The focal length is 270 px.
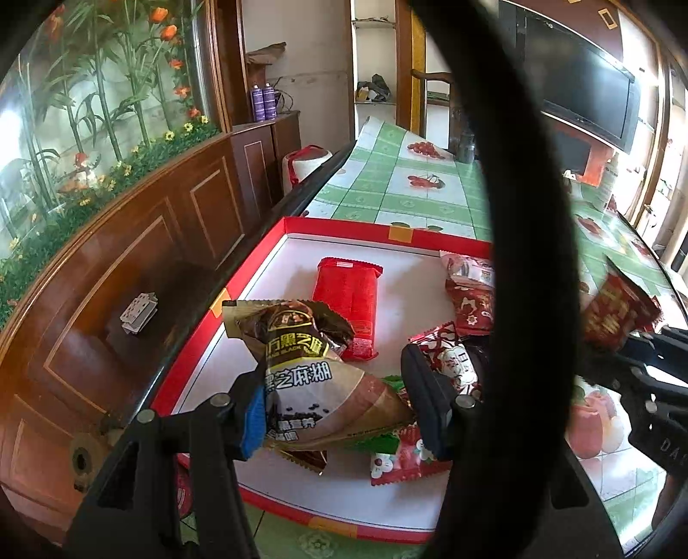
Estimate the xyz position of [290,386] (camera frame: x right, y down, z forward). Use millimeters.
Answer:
(-18, 37, 89)

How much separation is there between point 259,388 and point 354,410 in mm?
34

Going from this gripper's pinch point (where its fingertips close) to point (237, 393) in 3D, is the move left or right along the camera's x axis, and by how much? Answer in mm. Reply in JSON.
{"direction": "left", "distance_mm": 36}

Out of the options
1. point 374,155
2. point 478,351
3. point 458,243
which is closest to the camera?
point 478,351

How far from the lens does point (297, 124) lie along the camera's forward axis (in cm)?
146.6

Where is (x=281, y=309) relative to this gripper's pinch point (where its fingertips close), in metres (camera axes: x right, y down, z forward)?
(-0.028, -0.023, -0.009)

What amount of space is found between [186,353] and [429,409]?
173 millimetres

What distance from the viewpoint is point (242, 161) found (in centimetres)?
121.0

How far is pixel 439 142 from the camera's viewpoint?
4.398ft

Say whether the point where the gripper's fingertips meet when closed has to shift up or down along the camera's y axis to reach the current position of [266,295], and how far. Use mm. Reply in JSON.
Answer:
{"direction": "up", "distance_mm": 24}

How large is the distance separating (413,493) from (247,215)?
58.60 inches

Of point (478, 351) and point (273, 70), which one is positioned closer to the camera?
point (478, 351)

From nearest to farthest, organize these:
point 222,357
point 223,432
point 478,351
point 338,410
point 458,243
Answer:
point 223,432 → point 338,410 → point 478,351 → point 222,357 → point 458,243

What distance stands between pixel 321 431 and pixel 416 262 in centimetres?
21.3

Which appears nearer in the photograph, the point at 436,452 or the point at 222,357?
the point at 436,452

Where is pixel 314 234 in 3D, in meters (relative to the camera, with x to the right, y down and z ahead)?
(-0.032, -0.057, 0.301)

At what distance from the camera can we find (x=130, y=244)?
0.662 m

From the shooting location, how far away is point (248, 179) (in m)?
1.288

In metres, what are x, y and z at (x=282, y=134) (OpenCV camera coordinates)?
(-0.336, -0.845, 1.308)

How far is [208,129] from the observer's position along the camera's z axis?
0.963 m

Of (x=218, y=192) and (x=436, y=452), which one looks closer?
(x=436, y=452)

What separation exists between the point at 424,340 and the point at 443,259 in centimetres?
11.9

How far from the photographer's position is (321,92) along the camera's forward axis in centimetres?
132.6

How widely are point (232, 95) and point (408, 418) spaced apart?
164.4 cm

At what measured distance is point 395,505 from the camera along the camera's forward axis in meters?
0.115

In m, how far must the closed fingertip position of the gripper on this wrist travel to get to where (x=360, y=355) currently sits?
0.052

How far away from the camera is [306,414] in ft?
0.282
